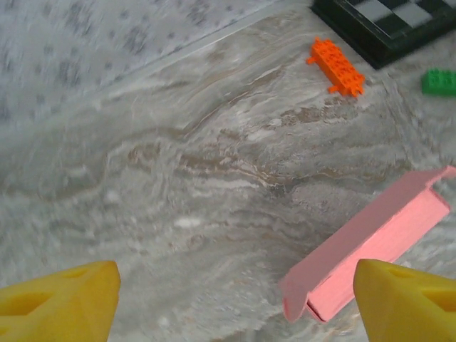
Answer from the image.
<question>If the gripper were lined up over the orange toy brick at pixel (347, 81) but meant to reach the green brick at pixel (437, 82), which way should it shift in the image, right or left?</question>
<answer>right</answer>
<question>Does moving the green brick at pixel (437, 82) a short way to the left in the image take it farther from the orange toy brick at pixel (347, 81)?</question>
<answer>no</answer>
